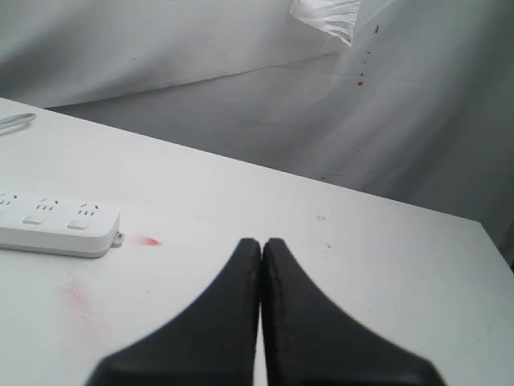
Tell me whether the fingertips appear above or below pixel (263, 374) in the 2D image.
In the 2D image, the fingertips are above pixel (263, 374).
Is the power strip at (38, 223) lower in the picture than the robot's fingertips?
No.
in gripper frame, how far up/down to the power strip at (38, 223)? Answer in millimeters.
It's 110 mm down in the gripper's frame.
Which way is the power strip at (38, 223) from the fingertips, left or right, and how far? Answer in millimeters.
Approximately 217 mm to the left.
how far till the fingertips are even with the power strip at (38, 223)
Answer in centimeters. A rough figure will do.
Around 26 cm forward.
